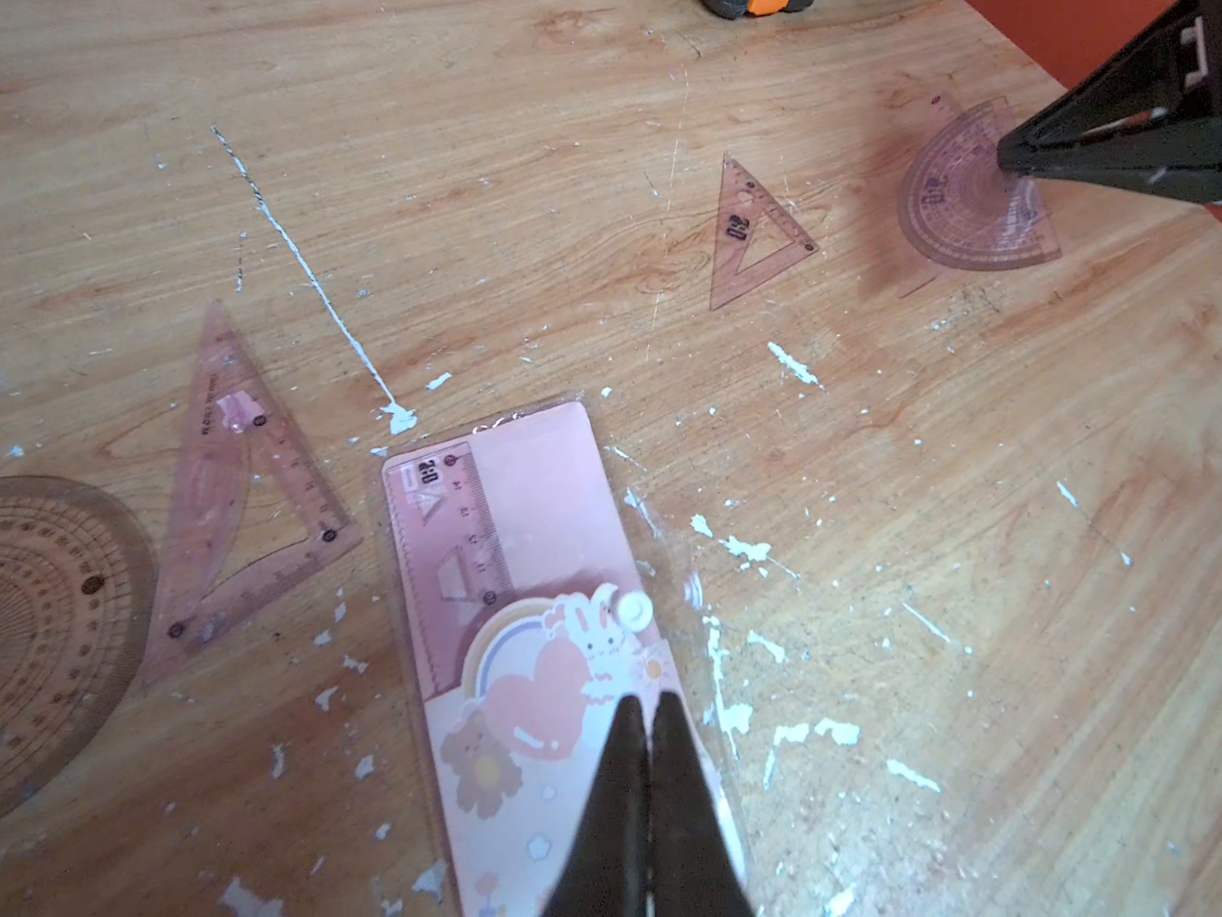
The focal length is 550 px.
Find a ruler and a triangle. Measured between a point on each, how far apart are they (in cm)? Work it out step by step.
Ruler: at (238, 430), depth ≈ 20.1 cm
Triangle: at (752, 211), depth ≈ 30.8 cm
Offset across the image ≈ 23.6 cm
Depth offset = 30.8 - 20.1 = 10.7 cm
Distance = sqrt(offset across the image^2 + depth offset^2) = sqrt(23.6^2 + 10.7^2) = 25.9 cm
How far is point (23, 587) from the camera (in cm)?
16.8
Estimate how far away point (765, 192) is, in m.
0.32
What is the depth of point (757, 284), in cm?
28.3
